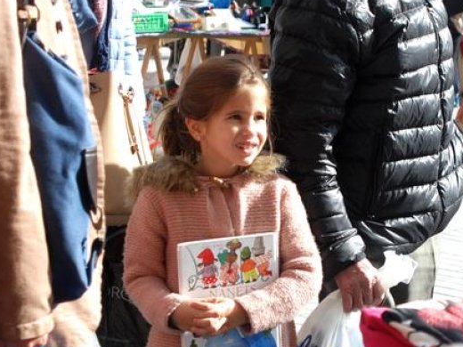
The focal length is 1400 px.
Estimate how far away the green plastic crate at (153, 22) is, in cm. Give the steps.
Edges: (133, 23), (168, 21)
True size ~ 28.6 cm
Apparent size = sqrt((168 - 133)**2 + (23 - 21)**2) = 35 px
Depth = focal length * true size / apparent size = 1400 * 28.6 / 35 = 1144.0 cm
